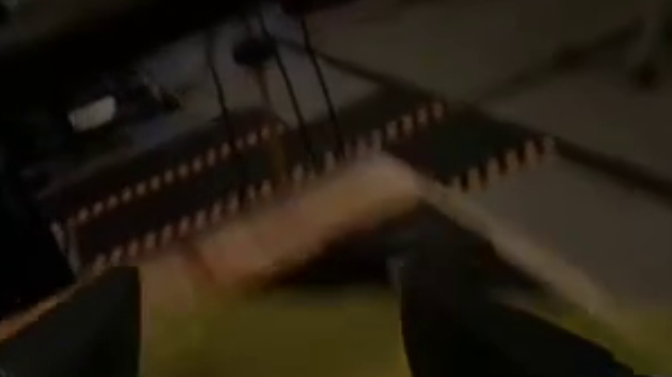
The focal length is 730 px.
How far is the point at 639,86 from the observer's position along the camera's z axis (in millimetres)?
2439

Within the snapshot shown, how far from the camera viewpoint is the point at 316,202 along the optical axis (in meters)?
0.462

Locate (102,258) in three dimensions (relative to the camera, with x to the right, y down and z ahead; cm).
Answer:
(-80.9, 24.3, 244.4)

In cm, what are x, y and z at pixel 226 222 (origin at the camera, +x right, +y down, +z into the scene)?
(-7.3, 2.2, 47.5)

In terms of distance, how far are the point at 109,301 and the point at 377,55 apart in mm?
3354

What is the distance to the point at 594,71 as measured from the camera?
8.651ft

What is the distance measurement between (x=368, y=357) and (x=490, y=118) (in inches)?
92.36

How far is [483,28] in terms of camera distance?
3.288m

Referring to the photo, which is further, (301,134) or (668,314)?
(301,134)

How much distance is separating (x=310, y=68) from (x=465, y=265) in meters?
3.249

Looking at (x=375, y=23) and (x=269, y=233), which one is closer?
(x=269, y=233)

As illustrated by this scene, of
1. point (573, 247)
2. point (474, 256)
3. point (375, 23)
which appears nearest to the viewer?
point (474, 256)

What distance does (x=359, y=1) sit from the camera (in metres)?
4.329

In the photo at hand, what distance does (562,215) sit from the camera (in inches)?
76.20

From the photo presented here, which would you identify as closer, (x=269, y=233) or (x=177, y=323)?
(x=177, y=323)

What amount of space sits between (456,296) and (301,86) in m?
3.260

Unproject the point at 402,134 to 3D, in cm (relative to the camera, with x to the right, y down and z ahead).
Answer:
(21.6, -18.9, 262.1)

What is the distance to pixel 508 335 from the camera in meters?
0.086

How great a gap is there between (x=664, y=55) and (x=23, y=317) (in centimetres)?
253.7

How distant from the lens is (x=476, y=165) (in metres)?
2.284

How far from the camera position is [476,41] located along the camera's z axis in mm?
3177

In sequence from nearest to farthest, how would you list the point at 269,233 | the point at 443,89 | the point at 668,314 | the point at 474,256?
the point at 668,314, the point at 474,256, the point at 269,233, the point at 443,89

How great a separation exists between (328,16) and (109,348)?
427.3 cm
